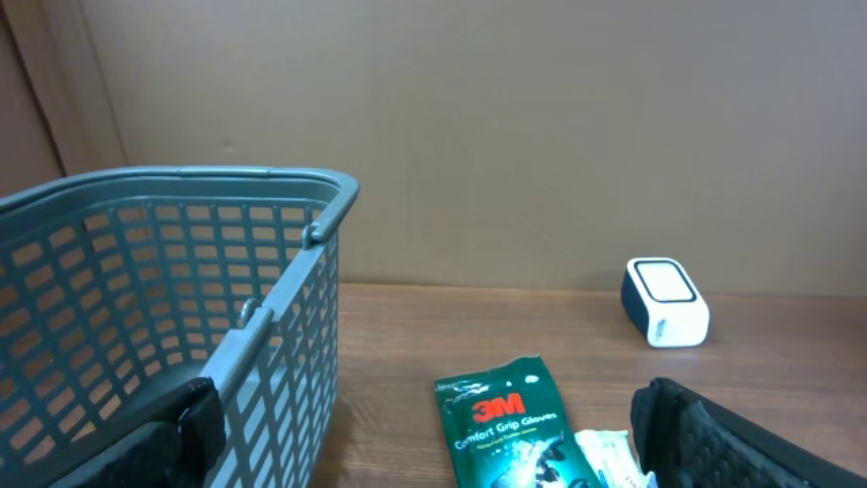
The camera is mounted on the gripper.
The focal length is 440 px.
Q: how far till the fingertips are even with the crinkled green glove packet
1: 9.6 inches 2: 2.2 inches 3: 4.6 inches 4: 20.1 inches
A: 1
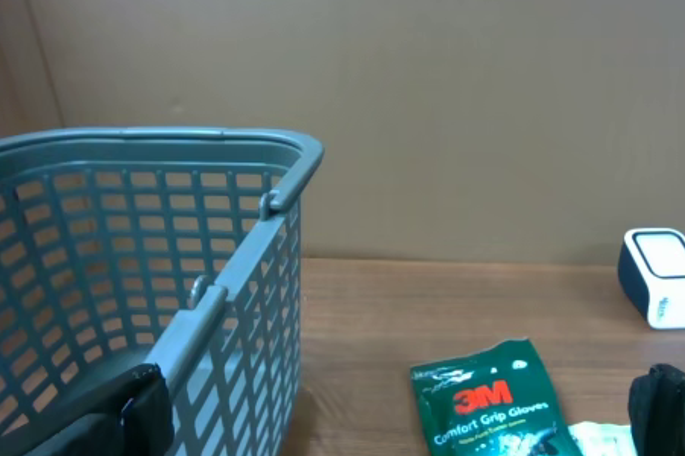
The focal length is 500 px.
Q: how far till the fingertips are even with the crinkled green glove packet
1: 20.9 inches 2: 9.6 inches
A: 2
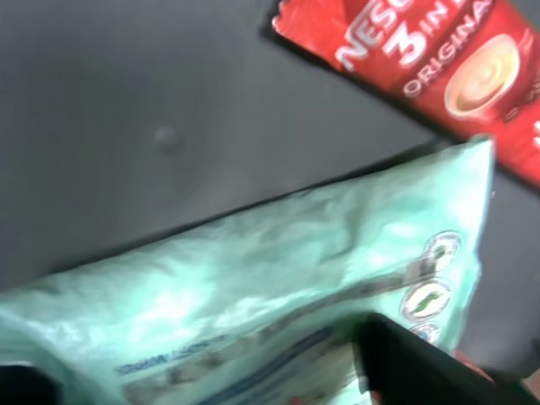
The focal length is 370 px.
Q: how far till the fingertips are even with the red packet at (x=451, y=54)
[inches]
A: 0.6 inches
